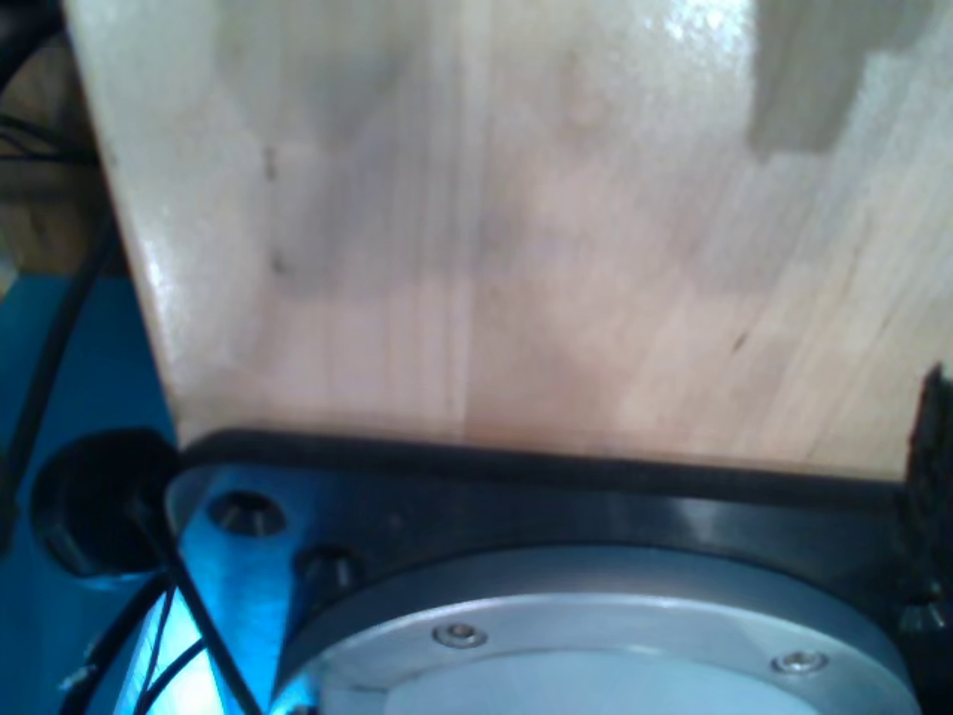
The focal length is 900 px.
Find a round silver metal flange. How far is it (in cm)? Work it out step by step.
Location: (574, 629)
Endpoints: (303, 630), (879, 630)
Size in the image = 879 − 303 = 576 px
Physical size ≈ 9.2 cm
Depth = focal length × physical size ÷ size in the image = 900 × 9.2 ÷ 576 = 14.4 cm
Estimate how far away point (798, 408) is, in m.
0.126
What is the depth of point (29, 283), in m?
1.339
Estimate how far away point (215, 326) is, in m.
0.120
